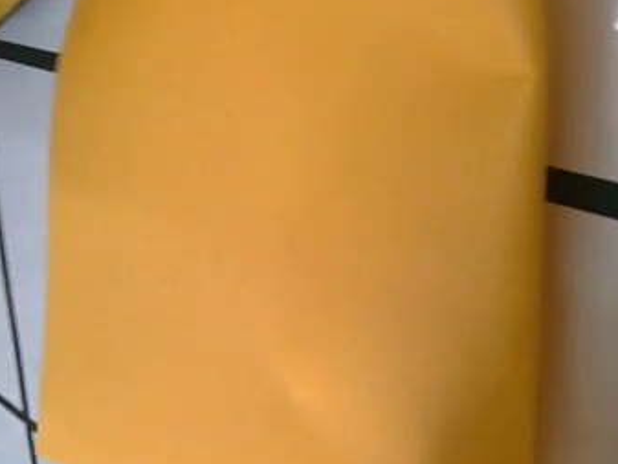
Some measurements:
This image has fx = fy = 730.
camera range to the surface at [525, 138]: 7.8 centimetres
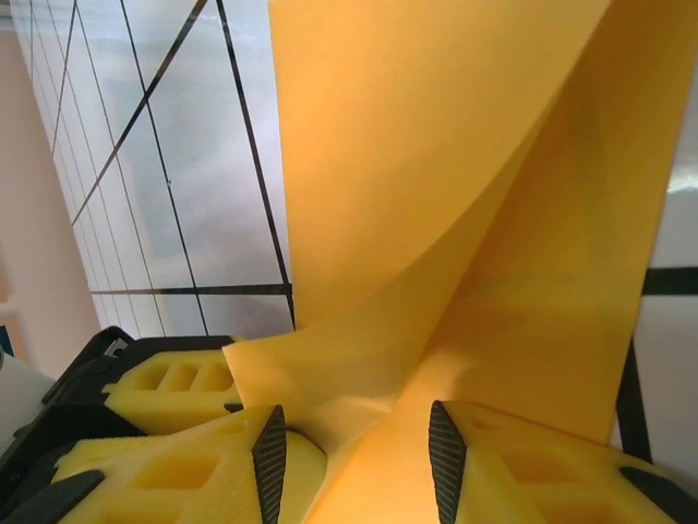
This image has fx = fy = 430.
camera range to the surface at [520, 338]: 7.8 centimetres
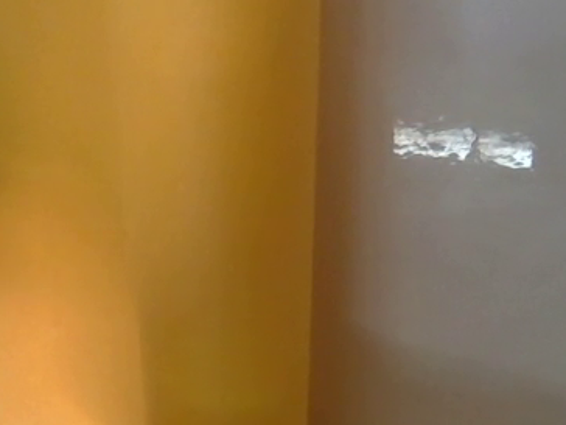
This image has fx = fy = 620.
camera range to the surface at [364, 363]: 7.9 centimetres
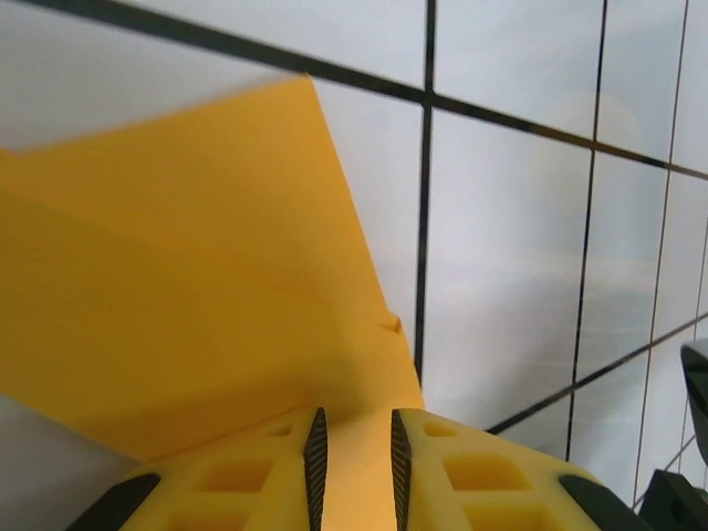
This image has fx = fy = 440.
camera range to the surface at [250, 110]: 7.8 centimetres
